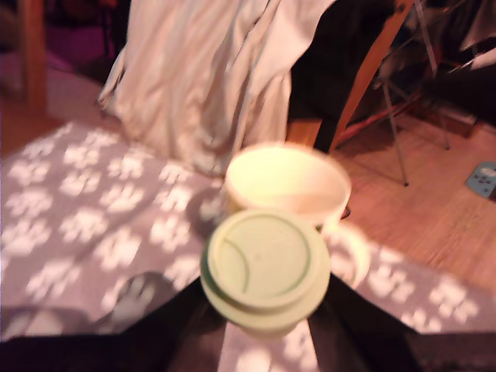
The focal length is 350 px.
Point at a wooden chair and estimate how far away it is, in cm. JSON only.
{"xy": [373, 69], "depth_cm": 65.1}
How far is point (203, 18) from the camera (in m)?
0.465
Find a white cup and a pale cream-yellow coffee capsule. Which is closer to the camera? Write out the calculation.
White cup: pixel (286, 177), depth ≈ 26.6 cm
Pale cream-yellow coffee capsule: pixel (266, 268), depth ≈ 8.8 cm
Compare the depths: 8.8 < 26.6
Closer: pale cream-yellow coffee capsule
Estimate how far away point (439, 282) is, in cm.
27.8
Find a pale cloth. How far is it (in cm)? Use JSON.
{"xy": [209, 77], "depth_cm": 48.6}
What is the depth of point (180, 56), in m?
0.492
